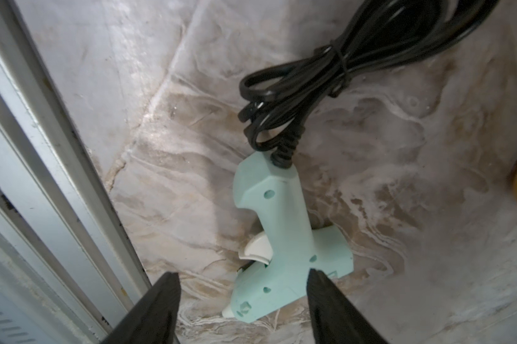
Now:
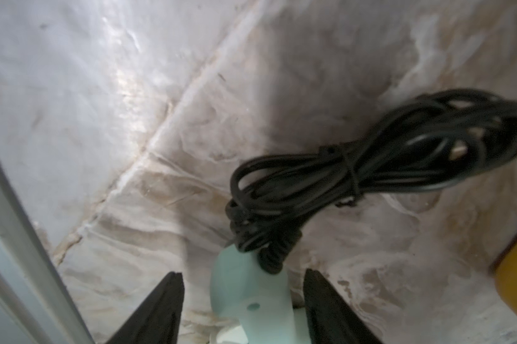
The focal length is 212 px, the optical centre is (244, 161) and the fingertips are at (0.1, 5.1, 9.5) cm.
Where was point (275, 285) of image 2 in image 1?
[286, 175]
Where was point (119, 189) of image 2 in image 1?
[151, 113]
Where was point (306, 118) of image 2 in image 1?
[299, 26]
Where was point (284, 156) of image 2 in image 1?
[283, 64]
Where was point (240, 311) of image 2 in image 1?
[258, 199]
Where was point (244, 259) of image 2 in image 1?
[258, 160]
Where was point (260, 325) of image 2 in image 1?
[277, 216]
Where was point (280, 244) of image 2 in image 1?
[287, 139]
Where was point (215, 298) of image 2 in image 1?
[237, 196]
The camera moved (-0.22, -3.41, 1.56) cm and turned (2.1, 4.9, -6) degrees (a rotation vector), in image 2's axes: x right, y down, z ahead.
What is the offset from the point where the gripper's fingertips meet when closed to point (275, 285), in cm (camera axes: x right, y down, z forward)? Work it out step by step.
Same point in image 1: (286, 175)
Lens distortion: small
Corrected for the turn = (286, 175) rotated by (-2.1, -4.9, 6) degrees = (265, 186)
Parallax in y = 186 - 285 = -99 px
Pixels from centre = 186 - 161 = 25 px
Depth = (focal length * move down - pixels from centre * move ahead) / parallax = (212 * (-3.41) - 25 * 1.56) / (-99) = (-722.92 - 39) / (-99) = -761.92 / (-99) = 7.7 cm
Right of the camera ~ 1.1 cm
Down from the camera ~ 4.2 cm
From the fingertips = (right, down, depth) - fingertips = (1.1, 4.2, 7.7) - (0.1, 5.1, 9.5) = (1.0, -0.9, -1.8) cm
Would the fingertips close on that exact spot? maybe
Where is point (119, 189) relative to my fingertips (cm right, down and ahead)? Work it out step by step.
Same point in image 1: (151, 113)
Lens distortion: small
Corrected for the turn = (151, 113) rotated by (-2.1, -4.9, 6) degrees = (135, 109)
Parallax in y = 109 - 189 = -80 px
Pixels from centre = 109 - 161 = -52 px
Depth = (focal length * move down - pixels from centre * move ahead) / parallax = (212 * (-3.41) - (-52) * 1.56) / (-80) = (-722.92 - (-81.12)) / (-80) = -641.8 / (-80) = 8.0 cm
Right of the camera = (x - centre x) * depth / focal length = (119 - 244) * 8.0 / 212 = -4.7 cm
Down from the camera = (y - centre y) * depth / focal length = (189 - 161) * 8.0 / 212 = 1.1 cm
From the fingertips = (right, down, depth) - fingertips = (-4.7, 1.1, 8.0) - (0.1, 5.1, 9.5) = (-4.8, -4.0, -1.5) cm
Would the fingertips close on that exact spot? no
